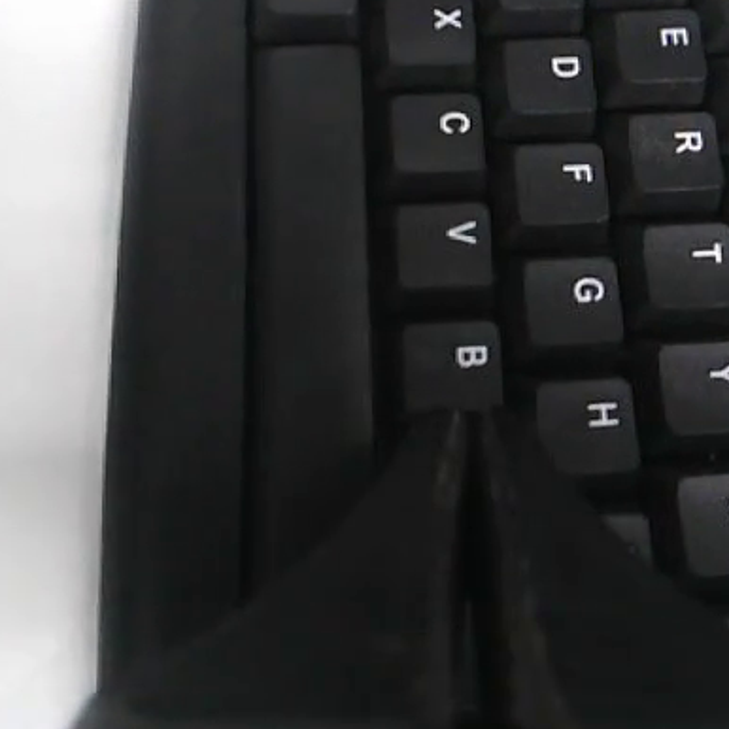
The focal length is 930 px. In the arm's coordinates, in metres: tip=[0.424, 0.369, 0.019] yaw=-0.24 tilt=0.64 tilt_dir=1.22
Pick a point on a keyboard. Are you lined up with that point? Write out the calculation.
Keyboard: at (597, 140)
Where the gripper would land if lowered vertically: (463, 523)
Error right in the image ~ 0.022 m
Error up in the image ~ 0.061 m
Image right, in the arm's axes = (cos(yaw), sin(yaw)) = (cos(-0.24), sin(-0.24)) = (0.971, -0.238)
Image up, in the arm's axes = (-sin(yaw), cos(yaw)) = (0.238, 0.971)
Move = error right * image right + error up * image up = 0.022 * (0.971, -0.238) + 0.061 * (0.238, 0.971) = (0.036, 0.054) m
New position = tip + move = (0.424, 0.369) + (0.036, 0.054) = (0.460, 0.423) m
Length of the move = sqrt(0.036**2 + 0.054**2) = 0.065 m
Lined up (within 0.02 m)? 0.065 >= 0.02, so no
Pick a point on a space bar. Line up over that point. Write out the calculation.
Space bar: at (312, 342)
Where the gripper would land if lowered vertically: (463, 523)
Error right in the image ~ -0.023 m
Error up in the image ~ 0.025 m
Image right, in the arm's axes = (cos(yaw), sin(yaw)) = (cos(-0.24), sin(-0.24)) = (0.971, -0.238)
Image up, in the arm's axes = (-sin(yaw), cos(yaw)) = (0.238, 0.971)
Move = error right * image right + error up * image up = -0.023 * (0.971, -0.238) + 0.025 * (0.238, 0.971) = (-0.016, 0.030) m
New position = tip + move = (0.424, 0.369) + (-0.016, 0.030) = (0.408, 0.399) m
Length of the move = sqrt((-0.016)**2 + 0.030**2) = 0.034 m
Lined up before moving (within 0.02 m)? 0.034 >= 0.02, so no
